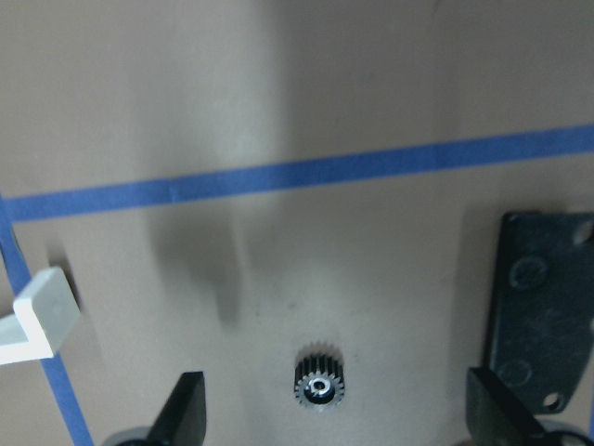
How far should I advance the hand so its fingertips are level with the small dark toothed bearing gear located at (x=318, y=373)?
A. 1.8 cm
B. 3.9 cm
A
